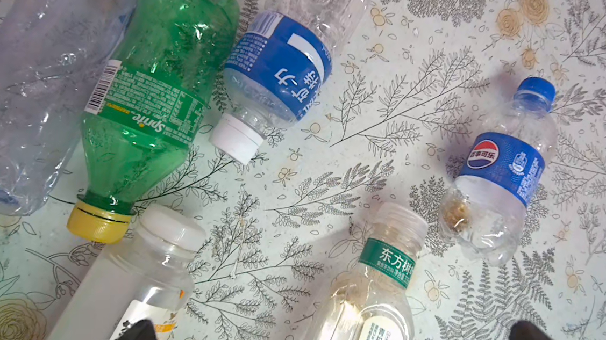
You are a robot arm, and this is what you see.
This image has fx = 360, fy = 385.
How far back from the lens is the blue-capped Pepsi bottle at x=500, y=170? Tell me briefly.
Roughly 27.9 cm from the viewpoint.
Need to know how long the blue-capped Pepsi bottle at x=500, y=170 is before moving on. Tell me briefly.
Best guess, 15.8 cm.
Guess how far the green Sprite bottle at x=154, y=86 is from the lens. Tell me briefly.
20.4 cm, roughly.
